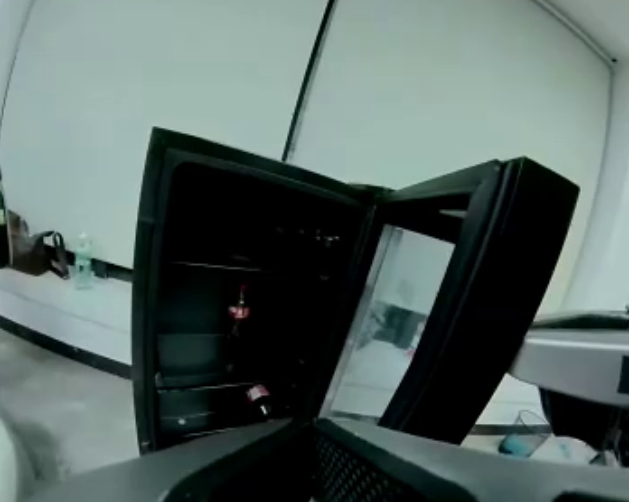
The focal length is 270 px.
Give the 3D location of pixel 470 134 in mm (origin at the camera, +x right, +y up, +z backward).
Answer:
(741, 575, -1179)

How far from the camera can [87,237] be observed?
104.7cm

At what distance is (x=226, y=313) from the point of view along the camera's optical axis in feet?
2.295

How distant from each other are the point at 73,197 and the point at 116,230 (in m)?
0.307

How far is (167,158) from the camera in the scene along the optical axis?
0.291 meters

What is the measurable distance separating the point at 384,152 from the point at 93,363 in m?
1.729

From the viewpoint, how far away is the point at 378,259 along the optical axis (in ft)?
1.532

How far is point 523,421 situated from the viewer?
3.968 ft

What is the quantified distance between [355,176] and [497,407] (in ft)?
5.045

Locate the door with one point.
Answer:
(461,307)

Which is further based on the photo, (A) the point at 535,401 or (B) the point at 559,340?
(A) the point at 535,401

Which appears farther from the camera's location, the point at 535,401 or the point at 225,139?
the point at 535,401

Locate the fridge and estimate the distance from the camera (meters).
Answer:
[234, 300], 0.696 meters

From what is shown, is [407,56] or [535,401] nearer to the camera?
[407,56]

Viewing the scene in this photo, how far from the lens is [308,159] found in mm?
1186

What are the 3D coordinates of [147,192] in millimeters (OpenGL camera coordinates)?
(-192, 72, -288)

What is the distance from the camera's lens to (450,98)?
114.4 cm

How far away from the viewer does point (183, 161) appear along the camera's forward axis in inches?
11.94

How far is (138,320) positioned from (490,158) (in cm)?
151.9
